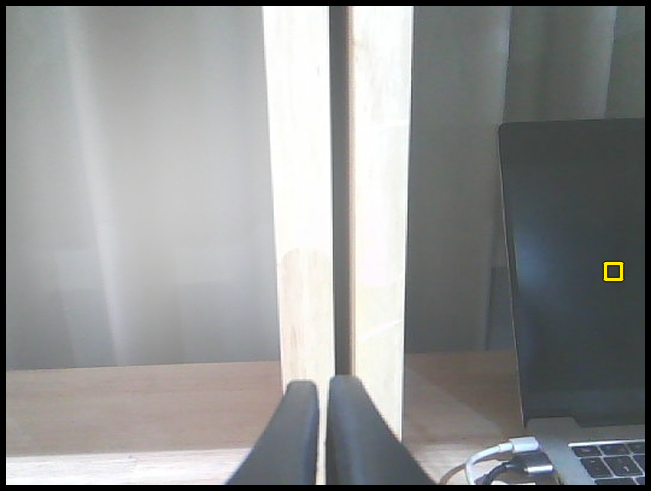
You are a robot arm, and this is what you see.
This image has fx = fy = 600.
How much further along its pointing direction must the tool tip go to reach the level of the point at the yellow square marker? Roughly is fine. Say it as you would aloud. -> Twelve inches
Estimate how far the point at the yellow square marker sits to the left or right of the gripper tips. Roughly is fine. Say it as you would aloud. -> Right eight inches
